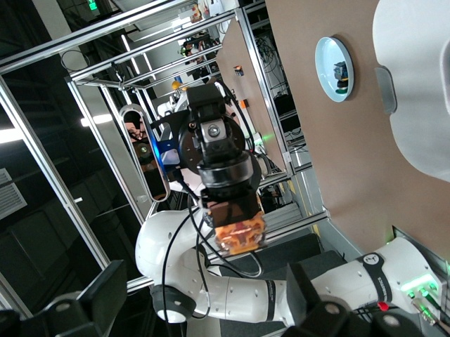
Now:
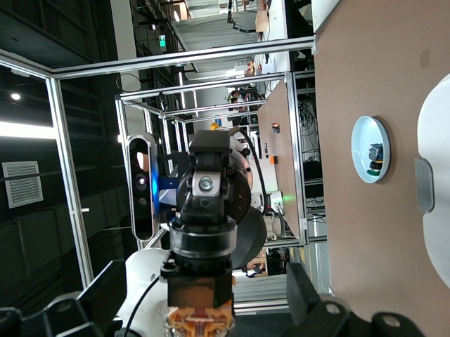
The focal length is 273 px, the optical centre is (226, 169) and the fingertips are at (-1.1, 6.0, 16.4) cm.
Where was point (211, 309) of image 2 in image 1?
[247, 220]
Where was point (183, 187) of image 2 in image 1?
[185, 143]
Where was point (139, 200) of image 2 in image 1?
[146, 166]
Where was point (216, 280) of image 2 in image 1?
[246, 199]
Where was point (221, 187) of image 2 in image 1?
[226, 130]
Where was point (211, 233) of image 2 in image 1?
[233, 164]
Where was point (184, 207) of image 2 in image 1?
[204, 152]
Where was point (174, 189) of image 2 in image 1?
[172, 149]
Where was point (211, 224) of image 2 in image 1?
[230, 158]
